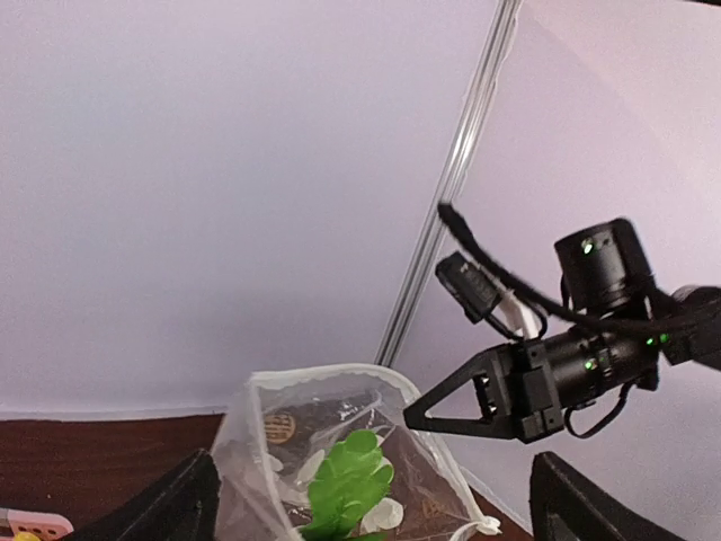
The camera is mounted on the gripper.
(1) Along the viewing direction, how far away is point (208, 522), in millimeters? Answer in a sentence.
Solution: The distance between the lens and point (208, 522) is 83 mm.
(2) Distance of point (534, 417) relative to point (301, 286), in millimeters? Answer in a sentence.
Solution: The direct distance between point (301, 286) and point (534, 417) works out to 469 mm.
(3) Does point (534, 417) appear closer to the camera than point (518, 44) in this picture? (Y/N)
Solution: Y
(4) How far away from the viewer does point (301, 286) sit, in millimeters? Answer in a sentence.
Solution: Point (301, 286) lies at roughly 623 mm from the camera.
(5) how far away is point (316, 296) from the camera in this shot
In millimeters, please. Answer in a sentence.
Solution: The range from the camera to point (316, 296) is 652 mm.
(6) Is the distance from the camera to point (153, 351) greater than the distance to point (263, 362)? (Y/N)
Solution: N
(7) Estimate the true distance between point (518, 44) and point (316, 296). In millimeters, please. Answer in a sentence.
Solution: Point (316, 296) lies at a distance from point (518, 44) of about 661 mm.
